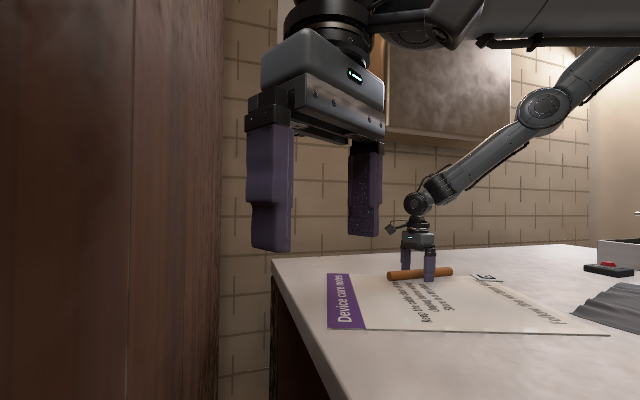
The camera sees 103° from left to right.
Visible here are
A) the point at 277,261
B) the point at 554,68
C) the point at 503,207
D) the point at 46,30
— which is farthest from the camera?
the point at 554,68

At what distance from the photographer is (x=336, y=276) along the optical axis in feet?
2.588

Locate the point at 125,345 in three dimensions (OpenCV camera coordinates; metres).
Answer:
(-0.134, 0.100, 0.177)

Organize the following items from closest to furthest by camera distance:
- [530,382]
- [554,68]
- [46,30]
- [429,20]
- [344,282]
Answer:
[46,30] → [429,20] → [530,382] → [344,282] → [554,68]

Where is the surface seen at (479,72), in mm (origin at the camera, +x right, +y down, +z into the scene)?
(830, -663, 1340)

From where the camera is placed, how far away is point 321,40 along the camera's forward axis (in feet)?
0.515

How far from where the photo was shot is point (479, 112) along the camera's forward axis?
1.339 meters

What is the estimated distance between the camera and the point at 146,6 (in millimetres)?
205

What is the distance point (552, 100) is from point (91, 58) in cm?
79.8

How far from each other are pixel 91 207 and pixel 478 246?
1.878 meters

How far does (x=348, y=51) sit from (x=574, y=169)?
2.538 meters

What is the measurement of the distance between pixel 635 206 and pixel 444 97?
5.576 feet

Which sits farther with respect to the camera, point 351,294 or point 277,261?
point 277,261

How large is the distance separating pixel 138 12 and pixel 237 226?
41.59 inches

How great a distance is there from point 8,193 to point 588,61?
893 mm

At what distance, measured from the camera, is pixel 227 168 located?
1.172 meters

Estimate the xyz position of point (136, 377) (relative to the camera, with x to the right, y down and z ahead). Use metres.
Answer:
(-0.141, 0.136, 0.198)

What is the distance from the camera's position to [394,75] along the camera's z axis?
118.6 centimetres

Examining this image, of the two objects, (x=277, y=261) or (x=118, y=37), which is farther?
(x=277, y=261)

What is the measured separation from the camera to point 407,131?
3.986 feet

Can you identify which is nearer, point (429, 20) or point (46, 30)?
point (46, 30)

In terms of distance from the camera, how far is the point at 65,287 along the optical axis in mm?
114

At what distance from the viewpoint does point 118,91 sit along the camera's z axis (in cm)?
16.1
